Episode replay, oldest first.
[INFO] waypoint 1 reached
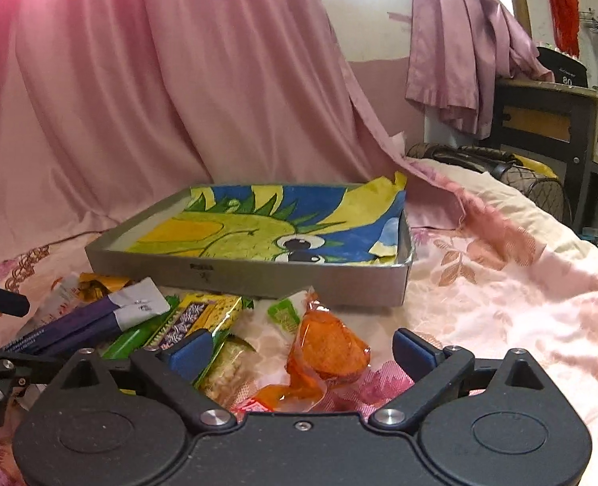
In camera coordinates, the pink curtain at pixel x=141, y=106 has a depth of 435 millimetres.
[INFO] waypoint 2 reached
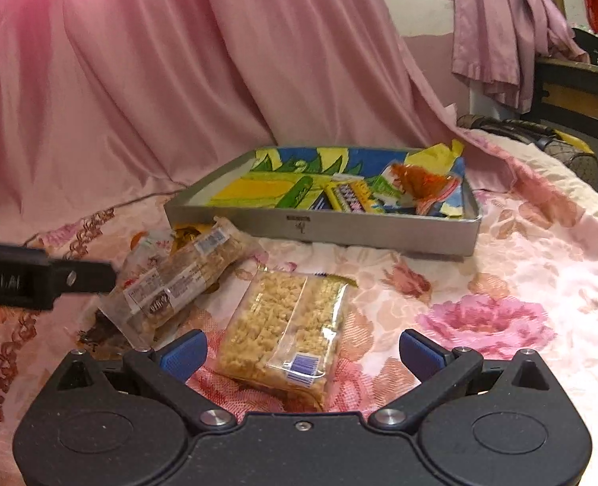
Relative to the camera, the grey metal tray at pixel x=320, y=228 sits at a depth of 278 millimetres.
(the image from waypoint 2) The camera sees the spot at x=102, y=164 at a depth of 503 millimetres.
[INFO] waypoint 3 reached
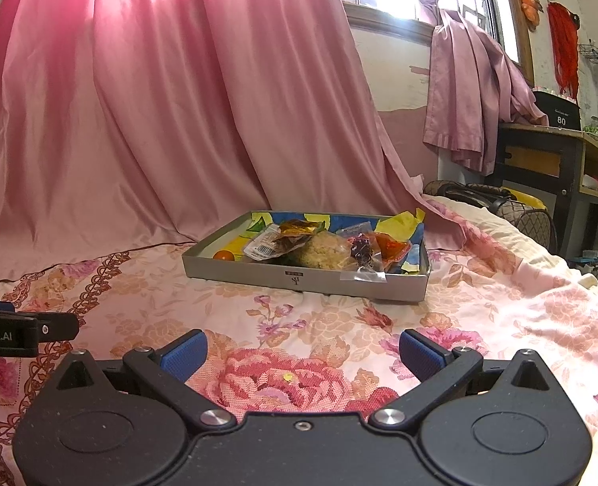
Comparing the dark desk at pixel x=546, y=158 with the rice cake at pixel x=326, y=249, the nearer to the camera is the rice cake.
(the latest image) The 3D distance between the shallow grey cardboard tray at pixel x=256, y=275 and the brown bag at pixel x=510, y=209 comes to 519 millimetres.
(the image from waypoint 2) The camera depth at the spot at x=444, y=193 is 247 millimetres.
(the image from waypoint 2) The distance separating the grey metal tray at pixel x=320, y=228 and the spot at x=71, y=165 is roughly 560 millimetres.
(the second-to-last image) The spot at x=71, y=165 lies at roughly 476 millimetres from the camera.
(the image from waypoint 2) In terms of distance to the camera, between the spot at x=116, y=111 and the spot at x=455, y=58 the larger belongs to the spot at x=455, y=58.
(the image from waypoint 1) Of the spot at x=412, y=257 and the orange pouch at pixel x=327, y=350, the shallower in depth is the orange pouch at pixel x=327, y=350.
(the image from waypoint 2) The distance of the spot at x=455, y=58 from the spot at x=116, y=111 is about 777 millimetres.
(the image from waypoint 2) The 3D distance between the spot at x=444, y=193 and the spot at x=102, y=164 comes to 610 millimetres.
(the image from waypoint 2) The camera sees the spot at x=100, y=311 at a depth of 202 millimetres.
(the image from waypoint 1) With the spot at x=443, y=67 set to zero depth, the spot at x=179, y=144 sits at -74 millimetres.
